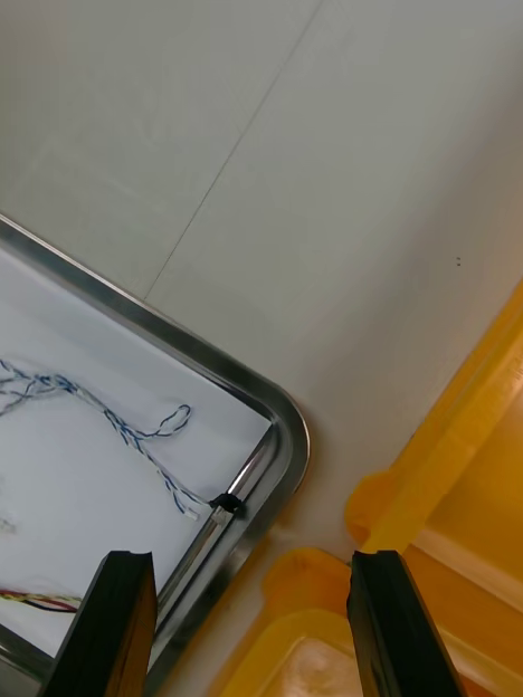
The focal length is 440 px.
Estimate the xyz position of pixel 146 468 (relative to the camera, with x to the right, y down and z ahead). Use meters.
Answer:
(-0.068, 0.072, 0.261)

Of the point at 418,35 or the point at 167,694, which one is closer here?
the point at 418,35

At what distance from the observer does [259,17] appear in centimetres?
23.5

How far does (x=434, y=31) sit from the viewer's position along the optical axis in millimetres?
234

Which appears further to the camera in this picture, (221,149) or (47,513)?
(47,513)

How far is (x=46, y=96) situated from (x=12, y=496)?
0.773 feet

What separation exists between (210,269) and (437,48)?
16.9cm

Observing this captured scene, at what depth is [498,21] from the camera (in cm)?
23.2

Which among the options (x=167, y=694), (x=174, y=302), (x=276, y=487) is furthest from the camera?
(x=167, y=694)

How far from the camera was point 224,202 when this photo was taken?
246mm

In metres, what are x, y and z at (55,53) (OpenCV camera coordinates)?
(-0.114, -0.164, 0.241)

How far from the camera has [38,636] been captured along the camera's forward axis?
0.275m

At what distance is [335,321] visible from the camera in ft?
0.826

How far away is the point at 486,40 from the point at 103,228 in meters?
0.230

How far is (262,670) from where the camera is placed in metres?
0.203

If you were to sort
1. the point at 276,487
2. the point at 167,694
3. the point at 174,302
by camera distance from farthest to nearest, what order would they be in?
the point at 167,694, the point at 174,302, the point at 276,487

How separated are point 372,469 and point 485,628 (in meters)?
0.095

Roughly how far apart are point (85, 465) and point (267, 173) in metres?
0.200

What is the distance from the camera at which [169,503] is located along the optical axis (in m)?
0.263

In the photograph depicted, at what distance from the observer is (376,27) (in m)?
0.234

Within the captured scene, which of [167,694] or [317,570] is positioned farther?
[167,694]

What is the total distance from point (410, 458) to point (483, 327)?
0.277ft

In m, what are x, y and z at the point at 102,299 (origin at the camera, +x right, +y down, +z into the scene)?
(-0.089, -0.027, 0.246)
